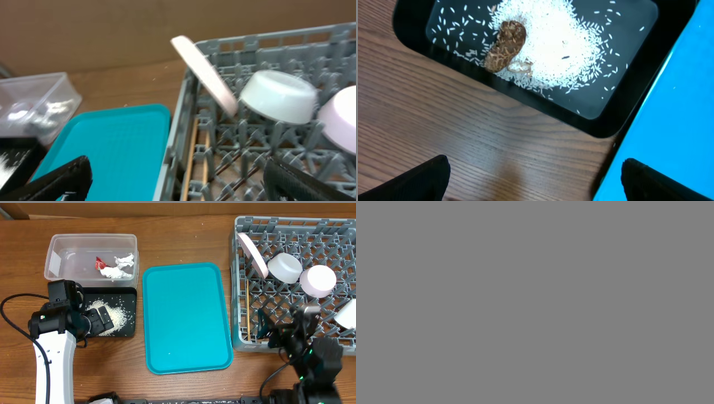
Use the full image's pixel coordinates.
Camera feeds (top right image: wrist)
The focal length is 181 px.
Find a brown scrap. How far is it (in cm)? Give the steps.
Position in the image: (506, 45)
Edge pixels: (494, 72), (518, 21)
Size in the image = √((518 - 494)² + (72 - 21)²) = 56 px
True size ≈ 6.2 cm
Depth = focal length × true size / size in the image = 181 × 6.2 / 56 = 20.0 cm
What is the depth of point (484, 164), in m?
0.262
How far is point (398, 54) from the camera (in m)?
0.222
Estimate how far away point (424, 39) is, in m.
0.214
